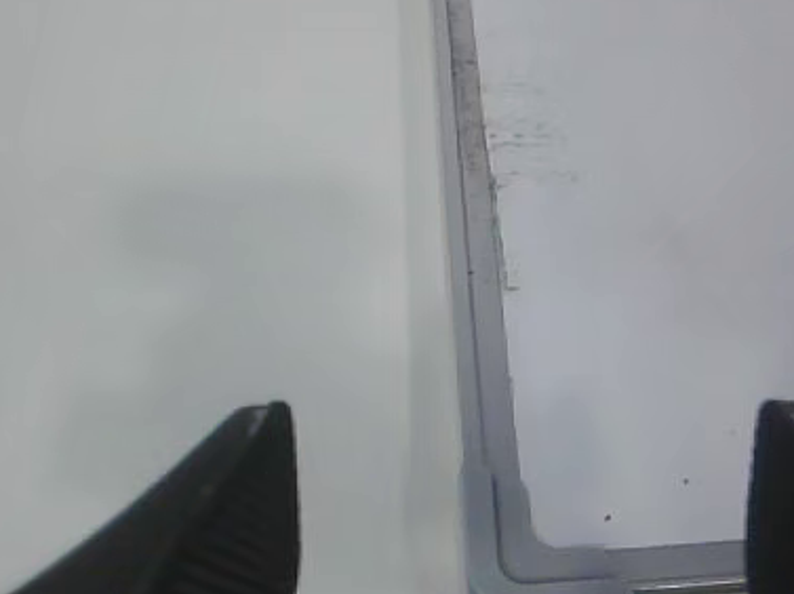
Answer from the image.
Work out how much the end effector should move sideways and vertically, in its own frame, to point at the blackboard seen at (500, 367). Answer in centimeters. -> left by 0.5, down by 10.2
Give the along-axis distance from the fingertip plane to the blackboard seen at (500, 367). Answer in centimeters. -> 20.2
